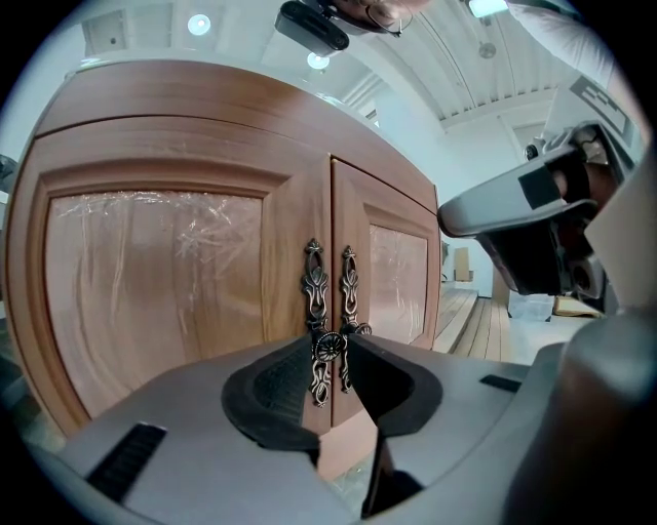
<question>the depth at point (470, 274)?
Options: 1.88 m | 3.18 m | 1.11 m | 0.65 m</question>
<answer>1.88 m</answer>
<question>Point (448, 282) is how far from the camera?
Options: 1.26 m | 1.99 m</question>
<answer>1.99 m</answer>
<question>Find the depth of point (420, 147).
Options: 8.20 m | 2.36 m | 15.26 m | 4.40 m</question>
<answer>2.36 m</answer>
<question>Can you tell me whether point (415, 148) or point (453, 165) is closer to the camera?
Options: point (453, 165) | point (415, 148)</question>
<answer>point (453, 165)</answer>
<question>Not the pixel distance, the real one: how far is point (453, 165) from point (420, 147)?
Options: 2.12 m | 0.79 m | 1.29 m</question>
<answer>0.79 m</answer>
